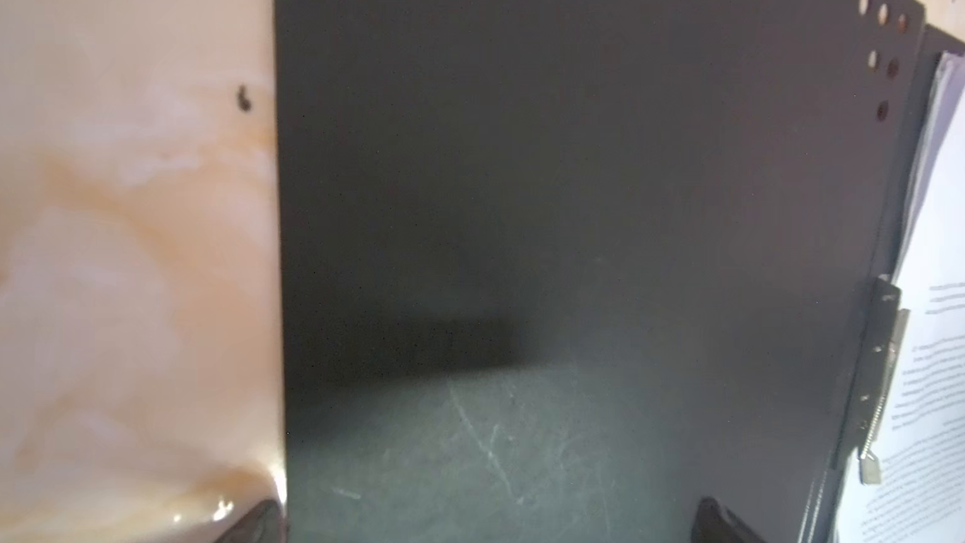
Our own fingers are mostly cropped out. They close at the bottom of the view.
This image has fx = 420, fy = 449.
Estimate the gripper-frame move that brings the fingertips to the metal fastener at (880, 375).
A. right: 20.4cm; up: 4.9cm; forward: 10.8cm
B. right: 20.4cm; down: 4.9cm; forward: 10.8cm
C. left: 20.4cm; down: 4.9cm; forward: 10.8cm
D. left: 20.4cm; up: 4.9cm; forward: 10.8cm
B
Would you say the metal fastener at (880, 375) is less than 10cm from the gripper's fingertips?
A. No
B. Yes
A
